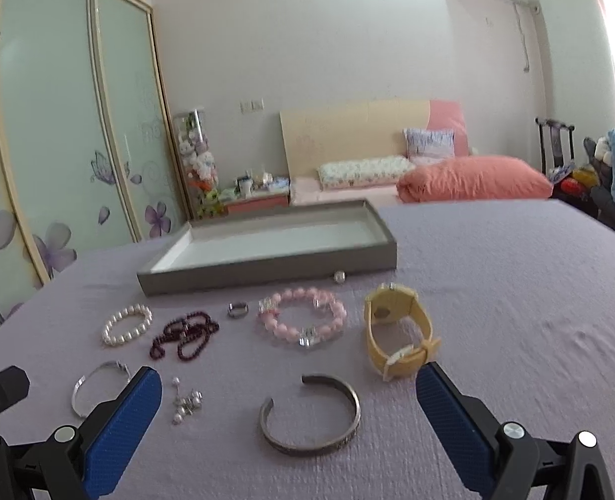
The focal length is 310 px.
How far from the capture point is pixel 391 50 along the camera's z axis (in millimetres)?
1999

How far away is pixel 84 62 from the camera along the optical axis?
1100 mm

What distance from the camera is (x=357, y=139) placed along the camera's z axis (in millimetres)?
2213

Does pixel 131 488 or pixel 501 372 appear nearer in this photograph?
pixel 131 488

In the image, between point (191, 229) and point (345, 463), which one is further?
point (191, 229)

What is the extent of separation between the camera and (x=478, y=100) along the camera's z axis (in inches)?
83.69

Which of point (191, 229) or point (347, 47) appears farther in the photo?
point (347, 47)

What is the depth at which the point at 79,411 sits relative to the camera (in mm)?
184

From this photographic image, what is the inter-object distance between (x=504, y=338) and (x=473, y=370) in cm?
5.0

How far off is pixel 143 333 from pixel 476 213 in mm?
551

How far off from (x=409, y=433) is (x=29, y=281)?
1226mm

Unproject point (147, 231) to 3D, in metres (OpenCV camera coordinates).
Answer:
(-0.992, -0.131, 1.734)

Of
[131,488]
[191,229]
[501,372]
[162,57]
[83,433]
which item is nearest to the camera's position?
[83,433]

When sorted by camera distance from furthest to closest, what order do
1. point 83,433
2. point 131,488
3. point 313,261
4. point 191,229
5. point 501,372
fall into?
point 191,229
point 313,261
point 501,372
point 131,488
point 83,433

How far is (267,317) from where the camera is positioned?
0.280 metres

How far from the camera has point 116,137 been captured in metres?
1.438

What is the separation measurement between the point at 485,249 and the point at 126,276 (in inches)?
21.36

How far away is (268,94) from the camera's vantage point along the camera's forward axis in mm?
2134

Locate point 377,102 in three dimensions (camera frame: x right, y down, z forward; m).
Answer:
(0.541, -1.131, 2.122)

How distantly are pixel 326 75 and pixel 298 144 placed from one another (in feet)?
1.975

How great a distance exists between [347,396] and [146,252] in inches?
19.24

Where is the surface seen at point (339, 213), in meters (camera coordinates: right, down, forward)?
(0.054, -0.063, 0.524)

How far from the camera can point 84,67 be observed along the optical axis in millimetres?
1114
